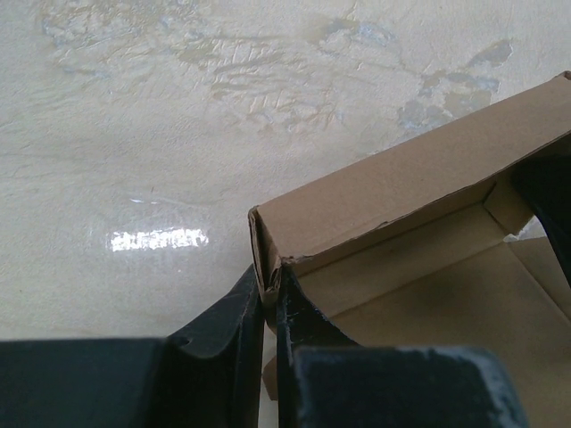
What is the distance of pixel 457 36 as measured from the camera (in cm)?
21.1

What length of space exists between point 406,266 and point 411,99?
9.7 cm

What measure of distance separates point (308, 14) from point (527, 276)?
18.9 cm

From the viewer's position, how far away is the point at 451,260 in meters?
0.179

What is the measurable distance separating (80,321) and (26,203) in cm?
6.7

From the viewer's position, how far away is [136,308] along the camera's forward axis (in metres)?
0.171

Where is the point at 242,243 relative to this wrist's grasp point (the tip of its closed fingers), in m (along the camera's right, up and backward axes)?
(-0.017, 0.010, -0.032)

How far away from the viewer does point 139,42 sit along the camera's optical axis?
19.5 cm

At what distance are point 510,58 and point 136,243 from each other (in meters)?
0.243

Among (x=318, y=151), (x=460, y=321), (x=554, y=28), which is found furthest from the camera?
(x=554, y=28)

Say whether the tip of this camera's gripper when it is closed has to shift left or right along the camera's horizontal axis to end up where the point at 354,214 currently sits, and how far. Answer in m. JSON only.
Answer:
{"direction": "right", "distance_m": 0.027}

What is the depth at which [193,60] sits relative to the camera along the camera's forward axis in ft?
0.642

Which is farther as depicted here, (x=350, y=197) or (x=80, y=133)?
(x=80, y=133)

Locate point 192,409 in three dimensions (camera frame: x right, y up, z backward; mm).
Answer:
(-14, -27, -47)

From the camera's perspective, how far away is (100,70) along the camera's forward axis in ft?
0.625

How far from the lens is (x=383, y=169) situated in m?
0.110

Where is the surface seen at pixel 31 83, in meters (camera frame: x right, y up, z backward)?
(-0.141, 0.072, -0.187)

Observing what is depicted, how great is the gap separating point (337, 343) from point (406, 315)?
0.108 m

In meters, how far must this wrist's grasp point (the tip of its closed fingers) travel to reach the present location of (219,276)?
0.040

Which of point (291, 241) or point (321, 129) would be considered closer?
point (291, 241)

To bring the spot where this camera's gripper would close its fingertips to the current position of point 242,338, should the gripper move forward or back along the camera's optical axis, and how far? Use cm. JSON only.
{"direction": "back", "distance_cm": 7.1}

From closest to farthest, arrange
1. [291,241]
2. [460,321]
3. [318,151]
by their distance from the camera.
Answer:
[291,241]
[460,321]
[318,151]

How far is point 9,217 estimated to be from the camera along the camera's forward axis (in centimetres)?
17.4

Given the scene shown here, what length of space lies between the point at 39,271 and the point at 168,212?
0.224 ft

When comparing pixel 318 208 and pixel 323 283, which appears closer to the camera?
pixel 318 208

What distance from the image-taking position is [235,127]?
0.625 ft

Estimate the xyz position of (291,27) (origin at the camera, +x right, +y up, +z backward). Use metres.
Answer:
(0.000, 0.112, -0.204)
